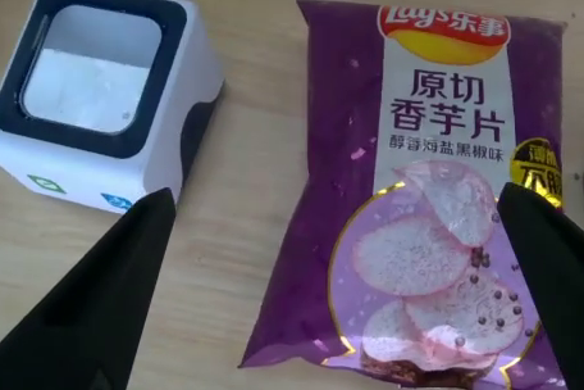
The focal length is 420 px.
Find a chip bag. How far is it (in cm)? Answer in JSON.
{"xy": [396, 303], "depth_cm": 19.4}
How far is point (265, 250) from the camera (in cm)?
26.6
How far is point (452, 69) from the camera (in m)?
0.233
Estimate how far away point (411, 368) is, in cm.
19.9
